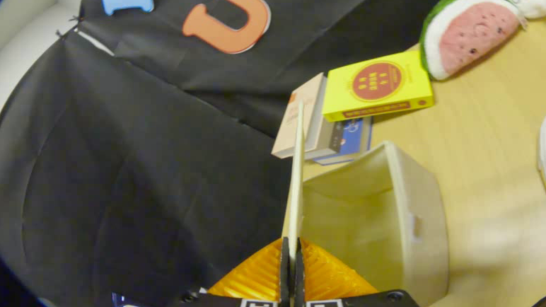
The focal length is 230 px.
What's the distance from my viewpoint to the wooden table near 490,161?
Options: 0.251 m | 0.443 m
0.251 m
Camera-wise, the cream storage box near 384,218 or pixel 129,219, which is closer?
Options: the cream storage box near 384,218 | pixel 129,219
the cream storage box near 384,218
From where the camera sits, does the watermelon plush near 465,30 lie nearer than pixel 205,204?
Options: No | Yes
Yes
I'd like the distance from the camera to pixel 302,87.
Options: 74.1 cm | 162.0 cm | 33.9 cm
74.1 cm
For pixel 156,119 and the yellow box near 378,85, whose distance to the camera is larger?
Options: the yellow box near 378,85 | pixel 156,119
pixel 156,119
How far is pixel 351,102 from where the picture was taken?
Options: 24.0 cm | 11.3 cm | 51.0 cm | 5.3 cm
51.0 cm
